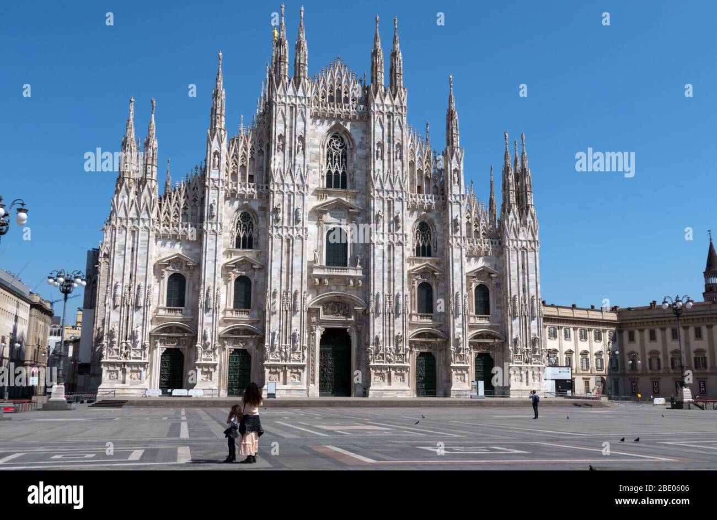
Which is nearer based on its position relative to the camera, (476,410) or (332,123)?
(476,410)

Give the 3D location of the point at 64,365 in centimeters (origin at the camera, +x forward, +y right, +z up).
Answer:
(7912, -3451, -1241)

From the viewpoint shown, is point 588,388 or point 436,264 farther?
point 588,388

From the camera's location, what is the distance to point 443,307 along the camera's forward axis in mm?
50594

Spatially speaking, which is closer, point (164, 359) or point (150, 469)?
point (150, 469)

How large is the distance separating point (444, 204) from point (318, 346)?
580 inches

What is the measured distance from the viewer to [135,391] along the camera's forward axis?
4409 cm

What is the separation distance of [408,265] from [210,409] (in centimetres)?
1990

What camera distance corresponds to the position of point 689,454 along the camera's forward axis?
546 inches

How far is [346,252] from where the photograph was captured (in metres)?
49.8

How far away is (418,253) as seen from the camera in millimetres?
51688

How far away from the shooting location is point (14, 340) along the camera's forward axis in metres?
65.2

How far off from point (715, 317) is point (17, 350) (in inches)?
2924

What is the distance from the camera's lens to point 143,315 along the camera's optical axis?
45062mm

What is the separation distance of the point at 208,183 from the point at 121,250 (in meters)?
7.46

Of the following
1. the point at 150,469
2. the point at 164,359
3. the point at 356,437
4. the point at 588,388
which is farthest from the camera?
the point at 588,388

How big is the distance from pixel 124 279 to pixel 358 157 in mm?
19191

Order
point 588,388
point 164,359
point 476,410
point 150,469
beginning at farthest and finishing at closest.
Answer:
point 588,388
point 164,359
point 476,410
point 150,469

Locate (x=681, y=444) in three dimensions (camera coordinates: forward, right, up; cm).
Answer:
(1650, 793, -452)

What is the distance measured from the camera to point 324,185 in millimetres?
50562

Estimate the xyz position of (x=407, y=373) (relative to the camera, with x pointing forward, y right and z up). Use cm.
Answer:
(4841, 351, -815)

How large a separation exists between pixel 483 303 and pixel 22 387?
158ft

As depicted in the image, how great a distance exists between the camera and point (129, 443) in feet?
51.9
